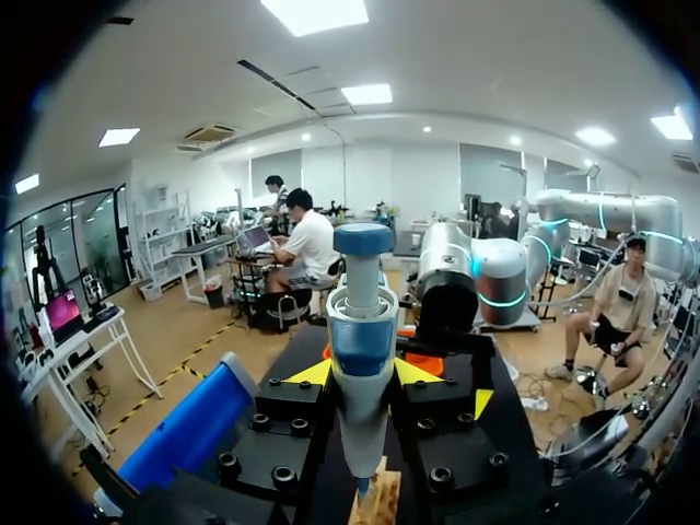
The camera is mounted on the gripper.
Question: How far away from the viewer does the spot at pixel <191, 315> sit (metres)? Reply in plain English.
Answer: The camera is 2.35 m from the spot at pixel <191, 315>.

Question: How far away from the viewer does the spot at pixel <353, 142> sit (metres)? Reply in plain English.
Answer: The camera is 4.72 m from the spot at pixel <353, 142>.

Question: How far away from the viewer does the spot at pixel <290, 295> sit (metres)? Reply in plain English.
Answer: The camera is 1.25 m from the spot at pixel <290, 295>.

Question: How far away from the viewer does the spot at pixel <396, 100> sit (metres)? Reply in plain English.
Answer: The camera is 2.60 m from the spot at pixel <396, 100>.

